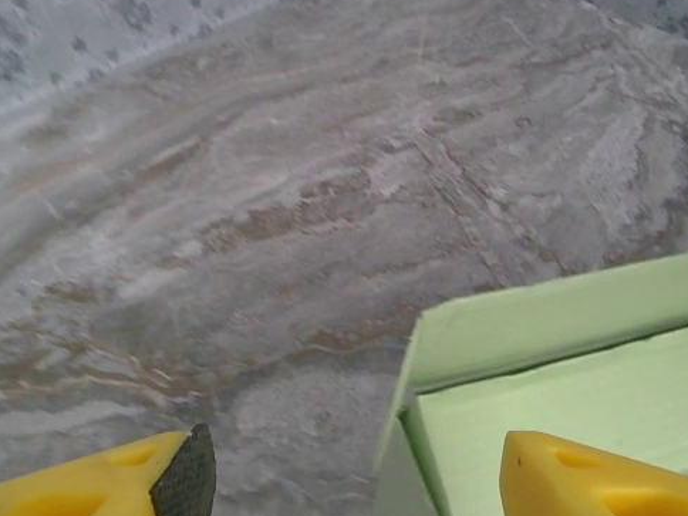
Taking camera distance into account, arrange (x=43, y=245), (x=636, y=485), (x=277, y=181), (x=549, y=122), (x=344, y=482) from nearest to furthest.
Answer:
1. (x=636, y=485)
2. (x=344, y=482)
3. (x=43, y=245)
4. (x=277, y=181)
5. (x=549, y=122)

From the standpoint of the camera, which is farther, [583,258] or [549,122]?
[549,122]

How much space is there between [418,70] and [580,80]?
5.44 inches

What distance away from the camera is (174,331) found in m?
0.295

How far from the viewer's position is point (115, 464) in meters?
0.077

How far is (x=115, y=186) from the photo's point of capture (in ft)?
1.202

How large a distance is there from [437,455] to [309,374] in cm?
13.7

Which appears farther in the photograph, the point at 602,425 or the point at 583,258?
the point at 583,258

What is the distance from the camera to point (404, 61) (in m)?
0.480

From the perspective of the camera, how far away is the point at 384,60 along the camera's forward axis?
48.1 cm

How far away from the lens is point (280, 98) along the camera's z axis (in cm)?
43.8

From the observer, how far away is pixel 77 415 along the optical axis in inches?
10.36

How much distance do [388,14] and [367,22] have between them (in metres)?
0.026

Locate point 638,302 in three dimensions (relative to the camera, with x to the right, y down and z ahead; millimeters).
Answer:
(85, 13, 159)

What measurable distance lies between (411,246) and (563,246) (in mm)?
95

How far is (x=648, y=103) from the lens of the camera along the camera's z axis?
451 mm

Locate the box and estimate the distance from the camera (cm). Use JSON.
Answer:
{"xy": [624, 380], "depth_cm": 16.7}

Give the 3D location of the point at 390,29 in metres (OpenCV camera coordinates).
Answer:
(0.043, -0.214, 0.518)
